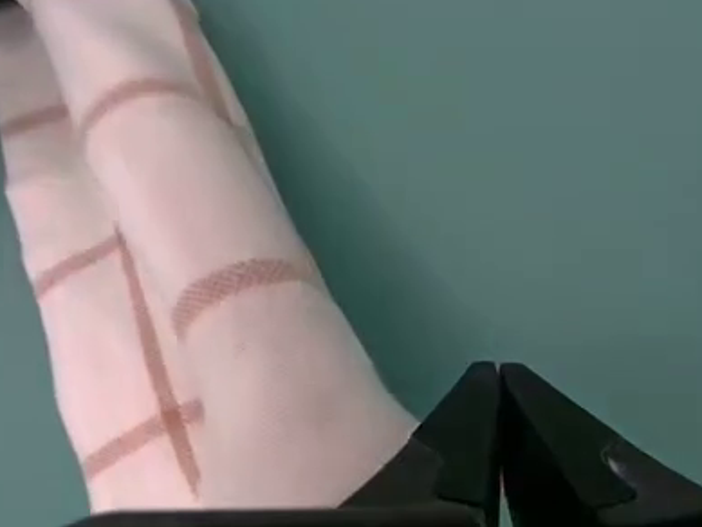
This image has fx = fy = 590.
Please verify whether the lens is less than 70 mm from the spot at pixel 607,24. (yes/no)
no
What is the distance between the camera and the spot at pixel 159,526? Give it in millimeters. Digits only.
37
Pick the farther one: the spot at pixel 614,217 or the spot at pixel 314,6.
spot at pixel 314,6
What is the distance between the camera and the spot at pixel 439,91? Give it in millimeters. Digits only.
183
